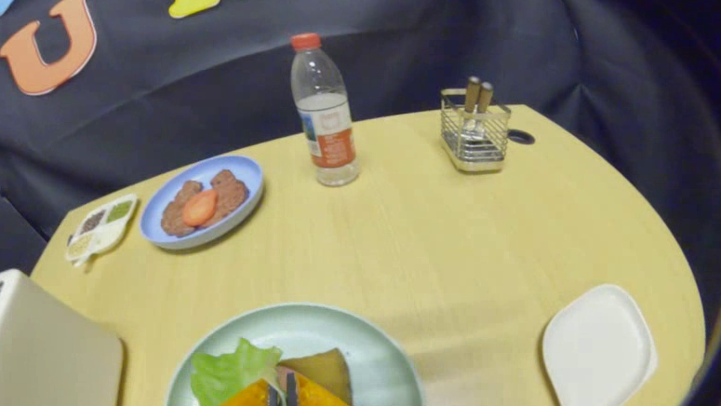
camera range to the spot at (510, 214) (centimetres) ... 34
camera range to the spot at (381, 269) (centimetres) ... 29
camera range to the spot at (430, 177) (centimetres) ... 42
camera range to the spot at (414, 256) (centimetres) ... 30
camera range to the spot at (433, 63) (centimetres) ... 65
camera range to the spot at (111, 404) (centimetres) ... 14
